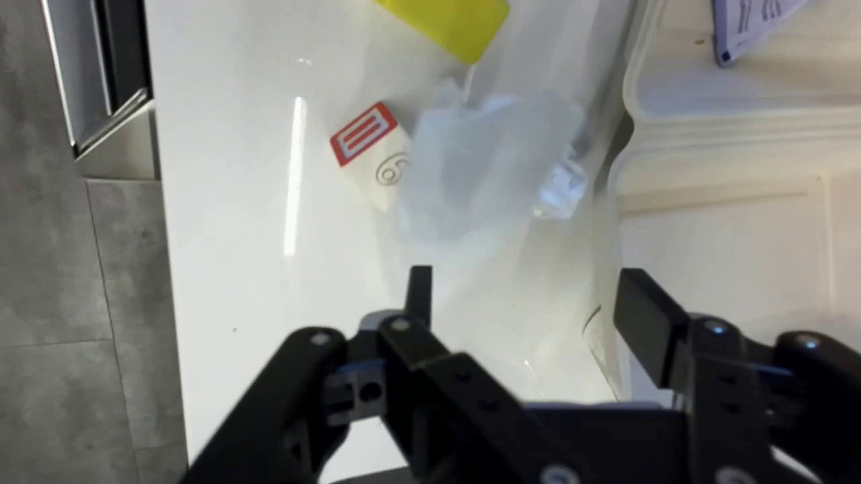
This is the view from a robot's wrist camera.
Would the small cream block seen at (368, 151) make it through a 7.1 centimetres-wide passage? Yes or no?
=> Yes
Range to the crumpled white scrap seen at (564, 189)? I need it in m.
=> 0.278 metres
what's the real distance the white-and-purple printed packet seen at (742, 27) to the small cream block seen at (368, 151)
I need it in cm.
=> 20.6 centimetres
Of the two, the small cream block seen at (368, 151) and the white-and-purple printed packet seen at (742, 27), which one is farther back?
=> The white-and-purple printed packet
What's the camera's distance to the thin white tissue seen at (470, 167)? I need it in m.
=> 0.247 metres
